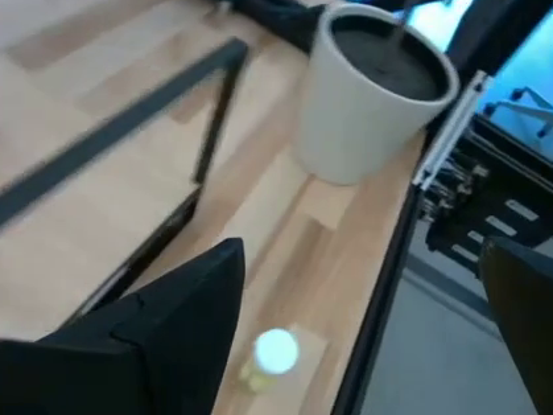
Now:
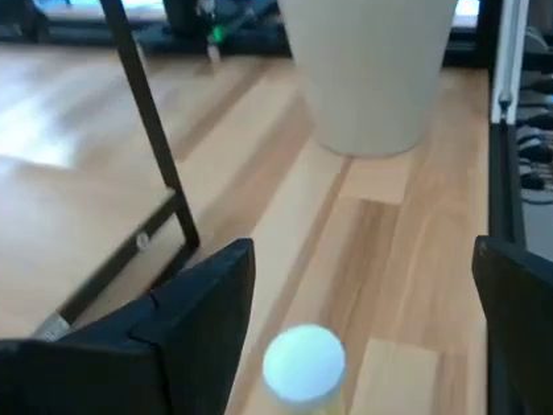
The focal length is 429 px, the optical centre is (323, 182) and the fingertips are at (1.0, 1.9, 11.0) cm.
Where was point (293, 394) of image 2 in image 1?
[273, 368]
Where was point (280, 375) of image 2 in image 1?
[268, 354]
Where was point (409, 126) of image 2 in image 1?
[358, 168]
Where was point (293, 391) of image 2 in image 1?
[274, 367]
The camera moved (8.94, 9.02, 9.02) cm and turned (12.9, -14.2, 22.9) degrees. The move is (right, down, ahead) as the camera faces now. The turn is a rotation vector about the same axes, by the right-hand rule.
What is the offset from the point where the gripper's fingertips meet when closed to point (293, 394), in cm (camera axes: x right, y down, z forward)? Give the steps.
In image 1: (273, 368)
Lens distortion: small
With the camera's turn undone = (273, 368) rotated by (-12.9, 14.2, -22.9) degrees = (489, 485)
Parallax in x = 489 - 293 = 196 px
Pixels from centre = 489 - 323 = 166 px
Depth = (focal length × move right - pixels from centre × move ahead) / parallax = (429 × 8.94 - 166 × 9.02) / 196 = (3835.26 - 1497.32) / 196 = 2337.94 / 196 = 11.9 cm
Right of the camera = (x - centre x) × depth / focal length = (293 - 323) × 11.9 / 429 = -0.8 cm
Down from the camera = (y - centre y) × depth / focal length = (394 - 182) × 11.9 / 429 = 5.9 cm
From the fingertips = (right, down, depth) - fingertips = (-0.8, 5.9, 11.9) - (1.0, 1.9, 11.0) = (-1.8, 4.0, 0.9) cm
Is that point where the fingertips would close? no
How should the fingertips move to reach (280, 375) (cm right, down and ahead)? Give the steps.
In image 1: (268, 354)
Lens distortion: small
With the camera's turn undone = (268, 354) rotated by (-12.9, 14.2, -22.9) degrees = (476, 469)
Parallax in x = 476 - 280 = 196 px
Pixels from centre = 476 - 323 = 153 px
Depth = (focal length × move right - pixels from centre × move ahead) / parallax = (429 × 8.94 - 153 × 9.02) / 196 = (3835.26 - 1380.06) / 196 = 2455.2 / 196 = 12.5 cm
Right of the camera = (x - centre x) × depth / focal length = (280 - 323) × 12.5 / 429 = -1.3 cm
Down from the camera = (y - centre y) × depth / focal length = (375 - 182) × 12.5 / 429 = 5.6 cm
From the fingertips = (right, down, depth) - fingertips = (-1.3, 5.6, 12.5) - (1.0, 1.9, 11.0) = (-2.3, 3.7, 1.5) cm
Is that point where the fingertips would close? no
